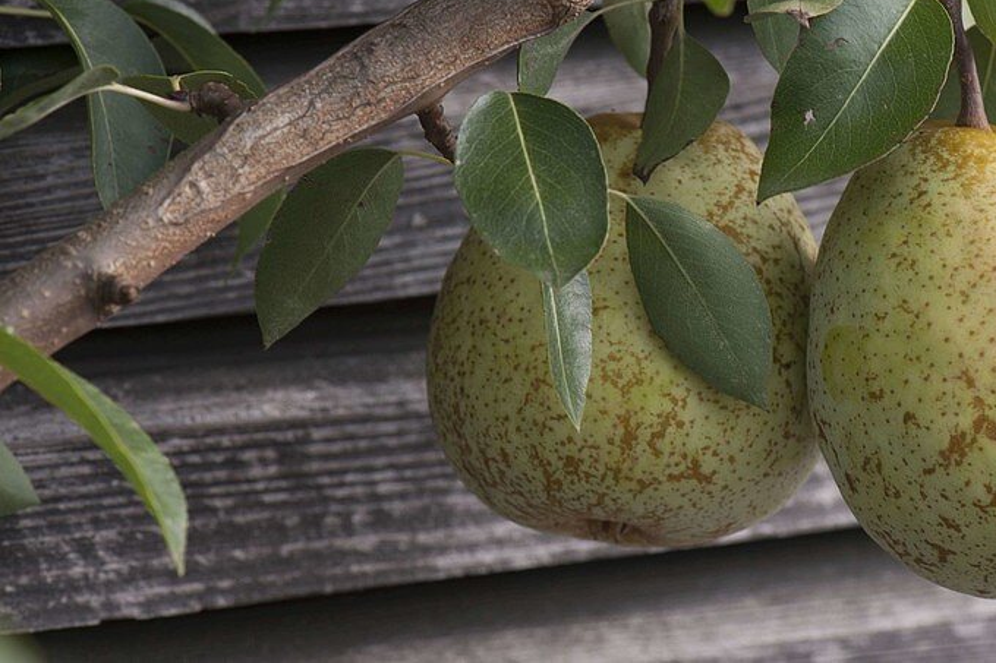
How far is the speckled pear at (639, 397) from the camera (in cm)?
107.2
